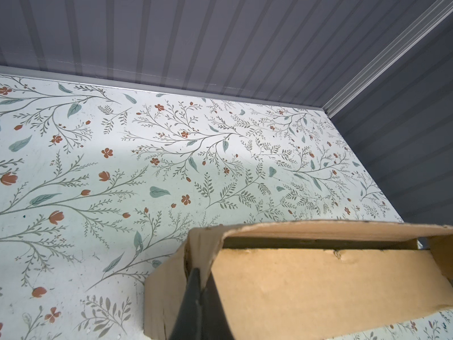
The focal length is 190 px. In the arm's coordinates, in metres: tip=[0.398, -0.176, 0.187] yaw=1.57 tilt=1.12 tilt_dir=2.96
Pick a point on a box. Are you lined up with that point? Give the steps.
Box: at (308, 280)
Where the gripper would land if it went straight down: (156, 299)
Offset right in the picture: about 0.083 m
Offset up in the picture: about 0.004 m
Picture right, in the arm's axes = (cos(yaw), sin(yaw)) = (cos(1.57), sin(1.57)) = (0.001, 1.000)
Picture up, in the arm's axes = (-sin(yaw), cos(yaw)) = (-1.000, 0.001)
Move = offset right * picture right + offset up * picture up = 0.083 * (0.001, 1.000) + 0.004 * (-1.000, 0.001) = (-0.004, 0.083) m
New position = tip + move = (0.398, -0.176) + (-0.004, 0.083) = (0.394, -0.093) m
Distance to move = sqrt((-0.004)^2 + 0.083^2) = 0.083 m
Lined up (within 0.02 m)? 0.083 >= 0.02, so no
